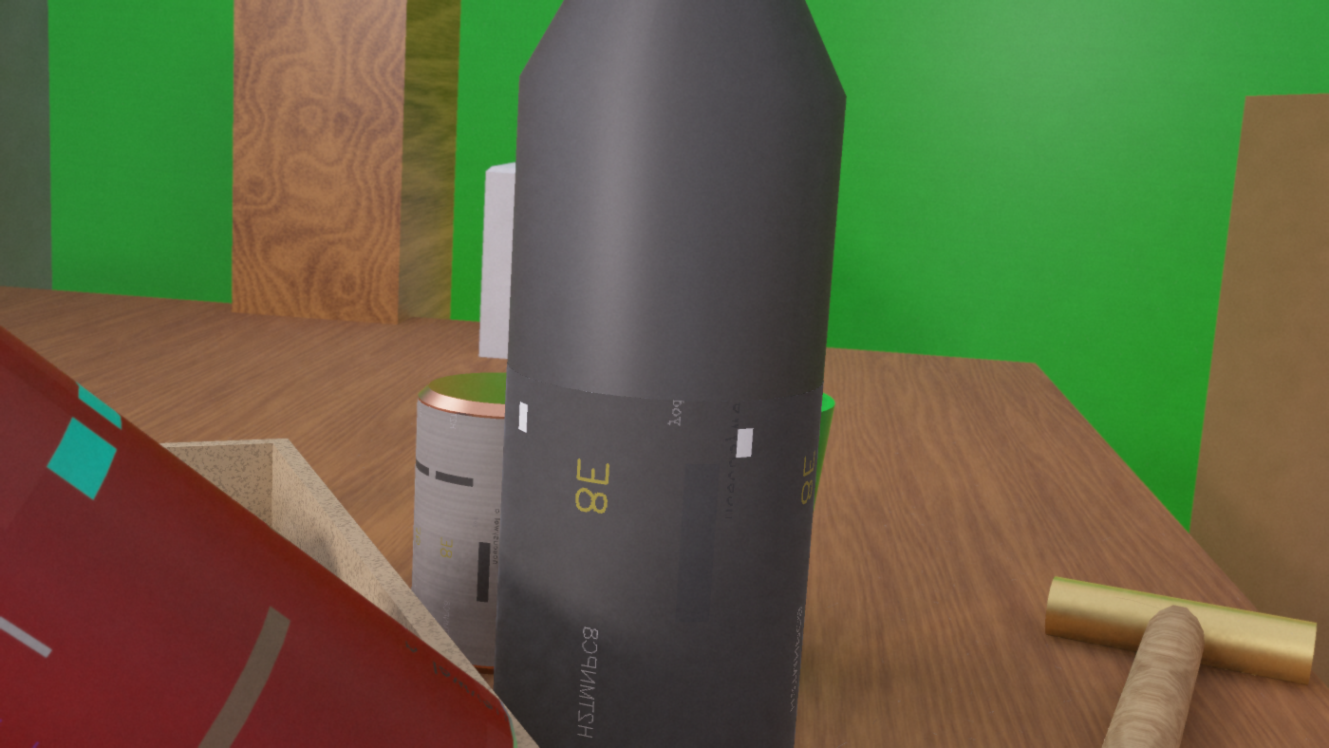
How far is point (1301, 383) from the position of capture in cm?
118.0

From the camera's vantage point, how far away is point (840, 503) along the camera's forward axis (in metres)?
0.881

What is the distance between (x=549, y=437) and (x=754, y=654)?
8.0cm

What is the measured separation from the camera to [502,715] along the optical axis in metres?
0.245

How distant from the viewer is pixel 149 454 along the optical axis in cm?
21.4

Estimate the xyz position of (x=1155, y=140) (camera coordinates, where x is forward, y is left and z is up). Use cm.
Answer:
(237.4, -78.6, 37.5)

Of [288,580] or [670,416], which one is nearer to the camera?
[288,580]

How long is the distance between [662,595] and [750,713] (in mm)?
44

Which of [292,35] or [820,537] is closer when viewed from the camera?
[820,537]

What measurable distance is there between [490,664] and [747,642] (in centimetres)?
21.9

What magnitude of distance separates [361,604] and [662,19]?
18.4 centimetres

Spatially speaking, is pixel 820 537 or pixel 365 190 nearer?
pixel 820 537

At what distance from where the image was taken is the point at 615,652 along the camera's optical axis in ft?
1.259

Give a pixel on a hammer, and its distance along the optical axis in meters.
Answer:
(1173,650), 0.592 meters

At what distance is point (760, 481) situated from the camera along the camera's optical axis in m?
0.383

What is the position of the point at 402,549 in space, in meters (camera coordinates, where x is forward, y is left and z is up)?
(0.743, 0.132, -0.088)

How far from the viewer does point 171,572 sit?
0.660 ft

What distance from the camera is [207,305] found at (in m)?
1.485
